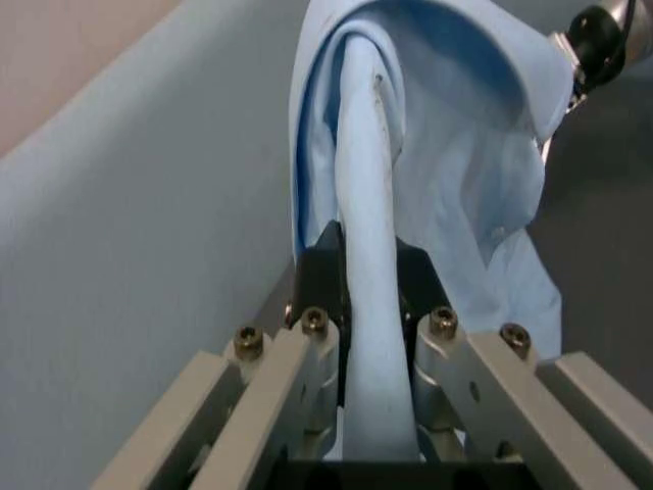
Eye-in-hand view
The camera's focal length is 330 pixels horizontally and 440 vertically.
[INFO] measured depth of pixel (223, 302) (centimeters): 59.9
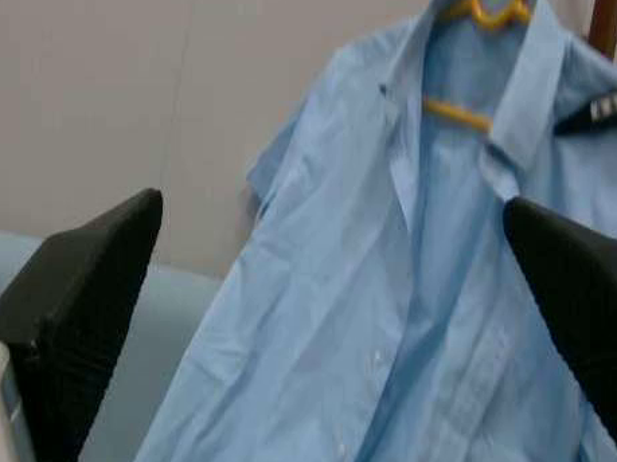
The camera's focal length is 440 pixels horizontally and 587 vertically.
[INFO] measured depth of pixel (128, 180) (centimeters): 61.0
